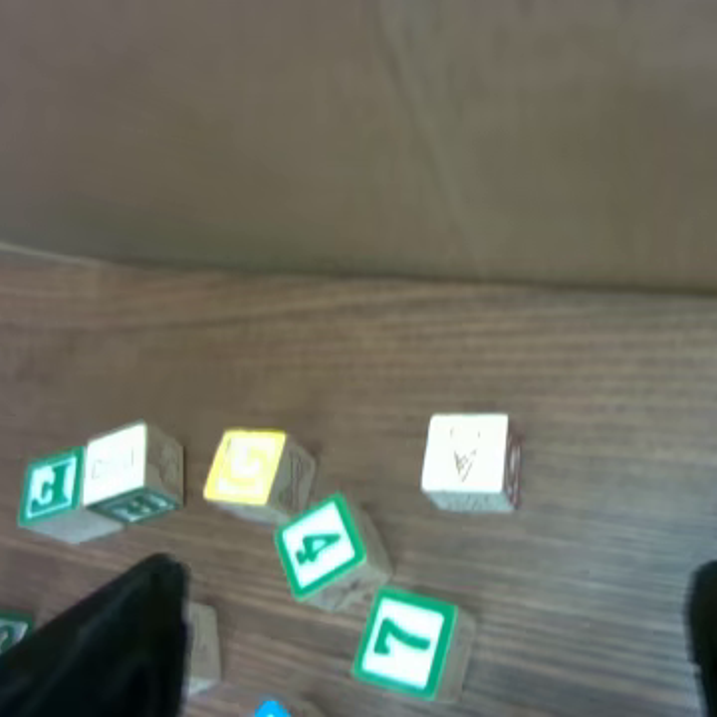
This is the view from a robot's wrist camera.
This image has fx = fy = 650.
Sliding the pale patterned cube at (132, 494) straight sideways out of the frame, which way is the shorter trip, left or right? left
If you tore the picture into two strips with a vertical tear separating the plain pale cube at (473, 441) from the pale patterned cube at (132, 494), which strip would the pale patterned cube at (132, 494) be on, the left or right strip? left
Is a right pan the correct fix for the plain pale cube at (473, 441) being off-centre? yes
